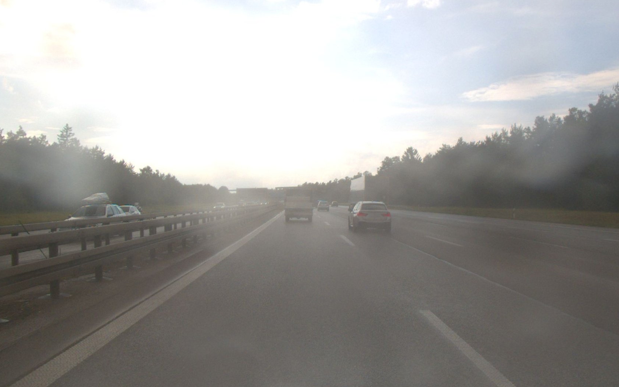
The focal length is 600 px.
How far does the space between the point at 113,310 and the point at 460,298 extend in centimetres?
526

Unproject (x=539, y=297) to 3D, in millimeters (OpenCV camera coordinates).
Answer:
(3747, 1623, 9670)

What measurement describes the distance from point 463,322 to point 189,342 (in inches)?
137

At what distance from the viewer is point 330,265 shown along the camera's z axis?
569 inches

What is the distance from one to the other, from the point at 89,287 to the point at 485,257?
10.5 m

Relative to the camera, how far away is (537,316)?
797cm

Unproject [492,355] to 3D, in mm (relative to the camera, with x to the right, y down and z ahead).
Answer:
(1830, 1547, 5938)

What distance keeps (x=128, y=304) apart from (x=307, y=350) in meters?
3.80

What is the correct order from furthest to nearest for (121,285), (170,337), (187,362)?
(121,285), (170,337), (187,362)

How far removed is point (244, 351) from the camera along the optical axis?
6.09 m

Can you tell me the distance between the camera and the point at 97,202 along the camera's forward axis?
90.8 ft

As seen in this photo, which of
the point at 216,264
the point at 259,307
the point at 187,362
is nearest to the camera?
the point at 187,362

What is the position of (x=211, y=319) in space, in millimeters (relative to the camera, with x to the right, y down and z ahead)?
(-1268, 1565, 7748)

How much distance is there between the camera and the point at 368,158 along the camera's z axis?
199 ft

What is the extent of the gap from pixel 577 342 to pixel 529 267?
7816 mm

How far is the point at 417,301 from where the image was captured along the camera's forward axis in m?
8.95

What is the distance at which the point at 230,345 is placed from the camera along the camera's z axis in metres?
6.42

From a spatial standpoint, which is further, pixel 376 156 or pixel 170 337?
pixel 376 156

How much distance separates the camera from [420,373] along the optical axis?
535cm

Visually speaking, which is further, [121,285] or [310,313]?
[121,285]

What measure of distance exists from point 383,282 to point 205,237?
13.2 meters

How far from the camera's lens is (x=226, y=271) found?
43.5ft

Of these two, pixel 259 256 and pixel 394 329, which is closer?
pixel 394 329
